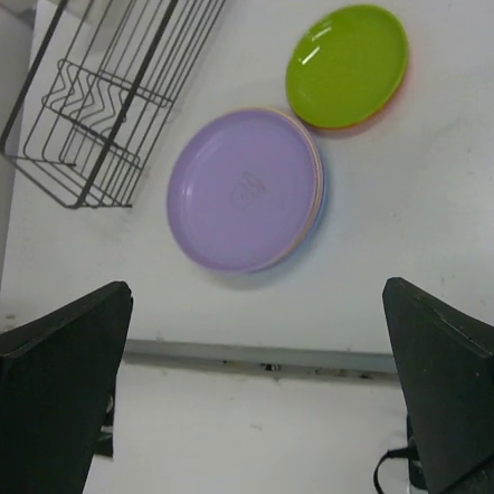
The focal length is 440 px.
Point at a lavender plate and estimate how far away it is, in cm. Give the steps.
Pixel: (243, 187)
Edges: (229, 272), (256, 109)
Size in pixels = sqrt((256 - 229)**2 + (272 - 109)**2) = 165 px
True size ~ 20.0 cm
Depth = focal length * true size / size in pixels = 440 * 20.0 / 165 = 53.3 cm
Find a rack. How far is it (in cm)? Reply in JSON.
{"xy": [92, 131], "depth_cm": 72.8}
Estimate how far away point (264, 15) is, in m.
0.60
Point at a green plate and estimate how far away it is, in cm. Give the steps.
Pixel: (350, 60)
Edges: (302, 117), (392, 14)
Size in pixels = sqrt((392 - 302)**2 + (117 - 14)**2) = 137 px
True size ~ 15.0 cm
Depth = focal length * true size / size in pixels = 440 * 15.0 / 137 = 48.2 cm
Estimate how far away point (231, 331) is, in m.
0.55
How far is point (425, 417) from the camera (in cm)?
10.9
